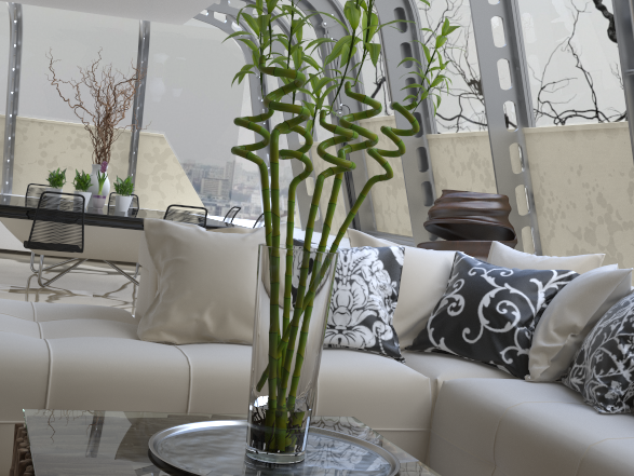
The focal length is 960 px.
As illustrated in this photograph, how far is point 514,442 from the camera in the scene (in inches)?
121

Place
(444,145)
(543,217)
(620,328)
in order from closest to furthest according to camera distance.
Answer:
1. (620,328)
2. (543,217)
3. (444,145)

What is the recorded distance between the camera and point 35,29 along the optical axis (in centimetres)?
1197

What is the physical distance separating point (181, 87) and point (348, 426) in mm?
10000

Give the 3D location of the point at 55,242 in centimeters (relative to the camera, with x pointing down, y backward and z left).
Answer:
(3, -864, 231)

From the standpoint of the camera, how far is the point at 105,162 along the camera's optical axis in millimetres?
9535

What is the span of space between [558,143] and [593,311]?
2.89 meters

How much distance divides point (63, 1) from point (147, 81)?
2.13 meters

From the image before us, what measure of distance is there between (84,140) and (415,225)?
5881 mm

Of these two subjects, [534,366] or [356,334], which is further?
[356,334]

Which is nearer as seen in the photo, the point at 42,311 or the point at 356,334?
the point at 356,334

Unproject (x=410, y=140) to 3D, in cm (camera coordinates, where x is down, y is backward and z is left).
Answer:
(-82, -801, -79)

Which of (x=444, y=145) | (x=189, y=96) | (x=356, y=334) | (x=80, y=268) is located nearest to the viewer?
(x=356, y=334)

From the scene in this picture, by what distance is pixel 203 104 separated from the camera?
489 inches

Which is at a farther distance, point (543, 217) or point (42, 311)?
point (543, 217)

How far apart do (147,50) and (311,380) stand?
10337mm

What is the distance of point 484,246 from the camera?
18.2ft

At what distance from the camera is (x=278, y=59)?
105 inches

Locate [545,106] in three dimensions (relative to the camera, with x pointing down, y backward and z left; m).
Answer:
(-0.89, -6.35, -1.54)

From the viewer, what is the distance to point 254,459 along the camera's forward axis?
2.37 m

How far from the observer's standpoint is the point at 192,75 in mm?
12283

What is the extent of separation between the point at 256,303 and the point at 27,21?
414 inches

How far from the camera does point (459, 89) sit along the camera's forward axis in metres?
7.44
